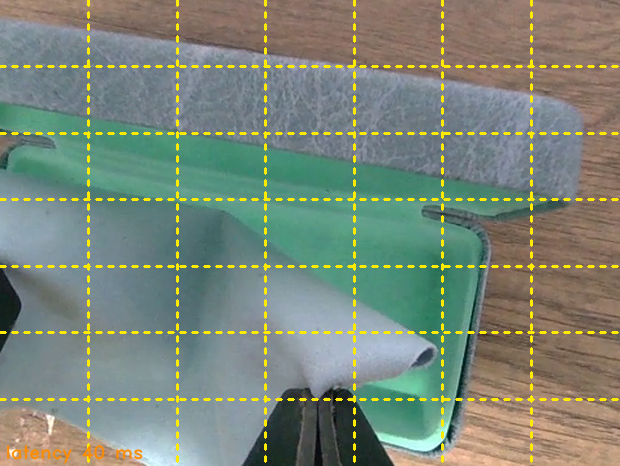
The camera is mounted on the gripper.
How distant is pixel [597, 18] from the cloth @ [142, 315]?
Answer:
The distance separating the cloth @ [142, 315] and pixel [597, 18] is roughly 16.6 centimeters.
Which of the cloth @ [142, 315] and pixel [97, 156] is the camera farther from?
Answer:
For the cloth @ [142, 315] versus pixel [97, 156], the deeper object is pixel [97, 156].
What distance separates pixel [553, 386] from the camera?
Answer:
The depth at pixel [553, 386] is 15.1 centimeters.
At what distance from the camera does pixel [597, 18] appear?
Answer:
The estimated depth of pixel [597, 18] from the camera is 16.4 centimeters.
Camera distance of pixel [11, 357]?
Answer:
Measured from the camera, pixel [11, 357] is 10.6 centimeters away.
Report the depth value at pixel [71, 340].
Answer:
From the lens, pixel [71, 340] is about 11.4 centimeters away.
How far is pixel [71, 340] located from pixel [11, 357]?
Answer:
The distance from pixel [71, 340] to pixel [11, 357] is 1.2 centimeters.
